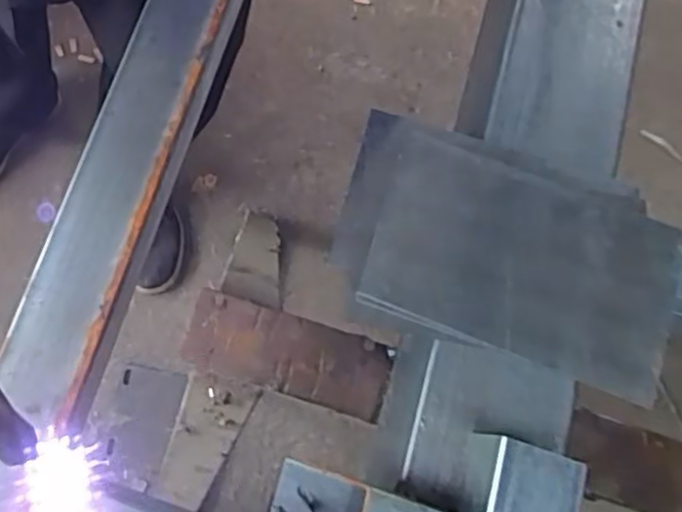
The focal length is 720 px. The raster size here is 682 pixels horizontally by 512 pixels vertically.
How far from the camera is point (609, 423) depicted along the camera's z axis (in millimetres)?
502

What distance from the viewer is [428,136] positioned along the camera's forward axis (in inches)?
16.62

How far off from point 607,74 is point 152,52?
10.72 inches

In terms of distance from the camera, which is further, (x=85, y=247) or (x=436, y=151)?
(x=436, y=151)

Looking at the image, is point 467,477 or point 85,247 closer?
point 85,247

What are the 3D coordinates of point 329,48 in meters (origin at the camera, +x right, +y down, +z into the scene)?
(-0.022, -0.380, 1.302)

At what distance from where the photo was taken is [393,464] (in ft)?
1.333

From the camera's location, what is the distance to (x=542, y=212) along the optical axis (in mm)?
426

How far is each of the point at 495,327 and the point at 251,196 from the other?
0.858m

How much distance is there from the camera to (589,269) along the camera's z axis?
42.2 centimetres

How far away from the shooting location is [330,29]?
51.53 inches

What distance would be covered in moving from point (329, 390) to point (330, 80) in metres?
0.911

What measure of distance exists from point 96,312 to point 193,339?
0.126 metres

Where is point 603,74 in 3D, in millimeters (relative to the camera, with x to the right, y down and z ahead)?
(154, -111, 456)

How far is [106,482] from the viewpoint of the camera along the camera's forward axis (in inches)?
12.88

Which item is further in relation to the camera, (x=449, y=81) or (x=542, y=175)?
(x=449, y=81)

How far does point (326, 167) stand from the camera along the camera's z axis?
1253 millimetres

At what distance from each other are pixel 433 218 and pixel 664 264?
0.402 ft

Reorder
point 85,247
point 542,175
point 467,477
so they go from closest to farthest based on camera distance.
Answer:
point 85,247, point 467,477, point 542,175

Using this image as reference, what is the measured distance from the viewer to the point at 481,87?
1.567 feet

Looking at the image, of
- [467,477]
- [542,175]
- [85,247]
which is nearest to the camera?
[85,247]

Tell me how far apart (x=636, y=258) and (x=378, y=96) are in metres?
0.936

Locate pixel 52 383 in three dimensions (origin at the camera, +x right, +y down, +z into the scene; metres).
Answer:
(-0.136, 0.060, 0.332)
